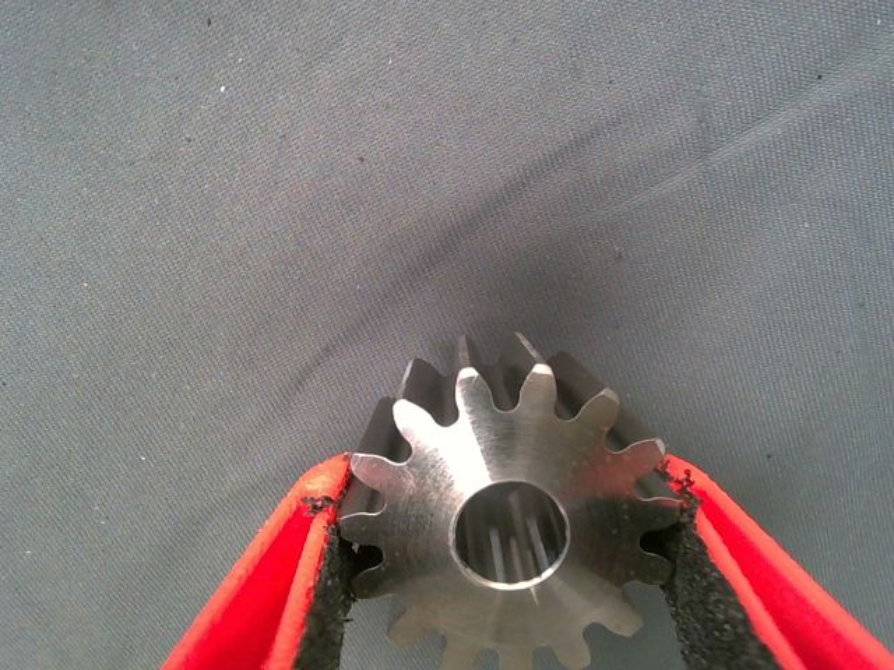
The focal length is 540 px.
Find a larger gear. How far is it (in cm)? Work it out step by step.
Pixel: (479, 568)
Edges: (366, 435), (627, 580)
Apparent span = sqrt((627 - 366)^2 + (580 - 435)^2) = 299 px
Actual span ≈ 4.3 cm
Distance from the camera = focal length * actual span / apparent span = 540 * 4.3 / 299 = 7.8 cm
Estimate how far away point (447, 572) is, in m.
0.07
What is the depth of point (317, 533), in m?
0.07
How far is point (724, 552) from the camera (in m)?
0.07
